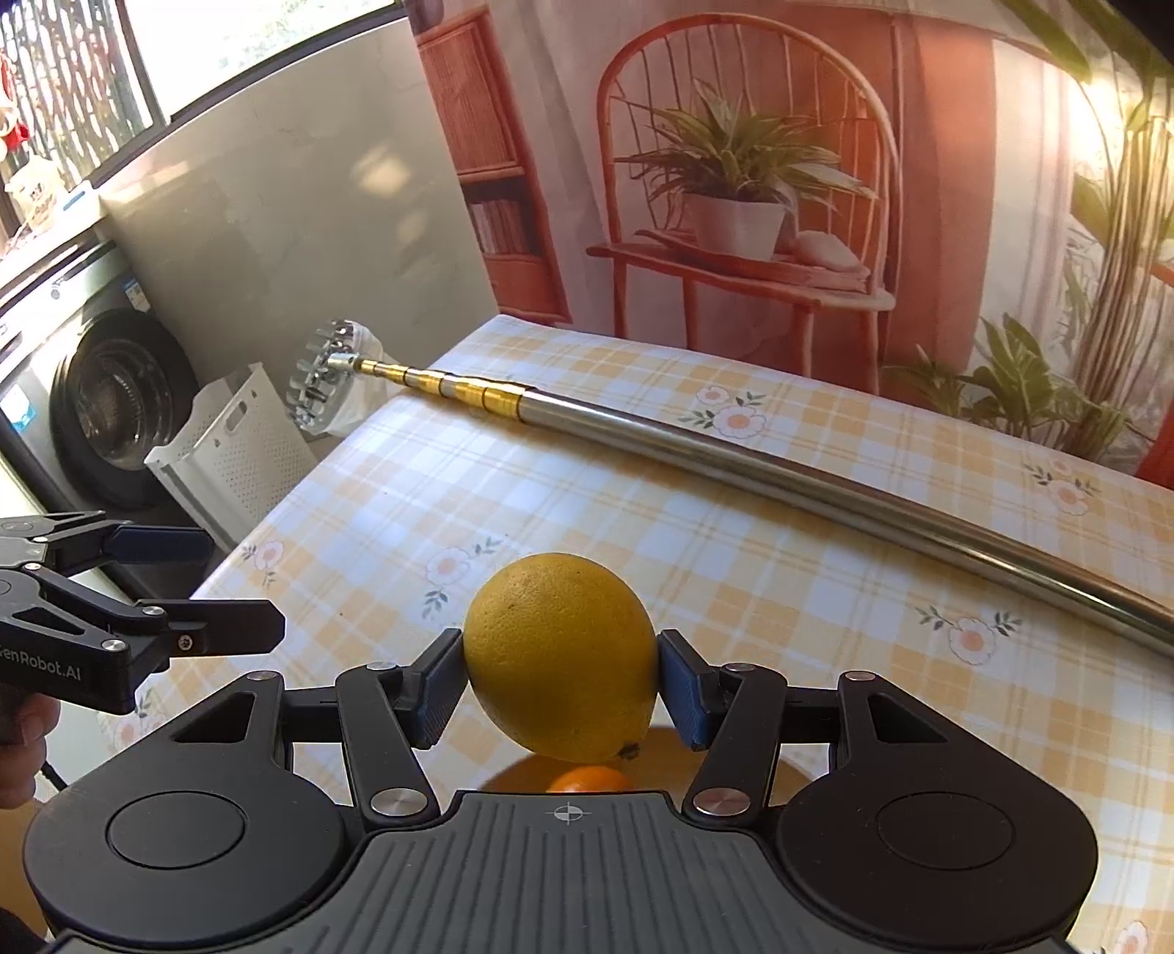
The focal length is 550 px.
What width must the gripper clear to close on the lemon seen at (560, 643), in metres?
It's about 0.045 m across.
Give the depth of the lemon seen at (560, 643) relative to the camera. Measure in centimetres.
Roughly 11.8 cm from the viewpoint.
